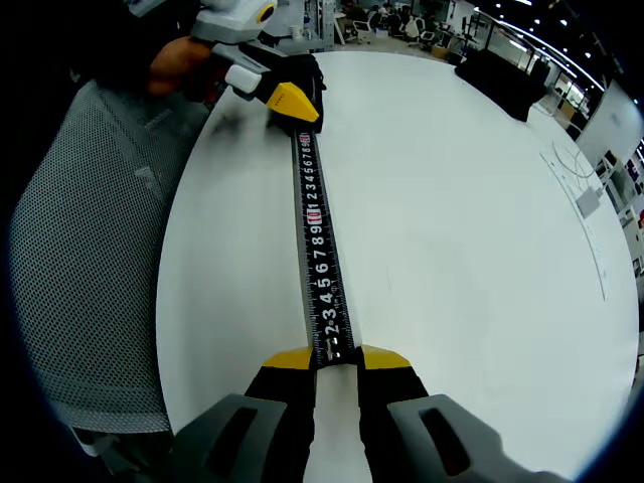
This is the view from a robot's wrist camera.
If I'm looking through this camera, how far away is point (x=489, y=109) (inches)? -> Around 10.8 in
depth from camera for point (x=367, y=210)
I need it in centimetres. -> Around 16.9 cm
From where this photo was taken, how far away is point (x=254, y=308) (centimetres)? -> Around 13.9 cm
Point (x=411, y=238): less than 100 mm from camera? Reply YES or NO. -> NO
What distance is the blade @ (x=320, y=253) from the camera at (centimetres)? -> Around 14.1 cm
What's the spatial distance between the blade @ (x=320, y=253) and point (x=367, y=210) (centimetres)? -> Around 5.7 cm
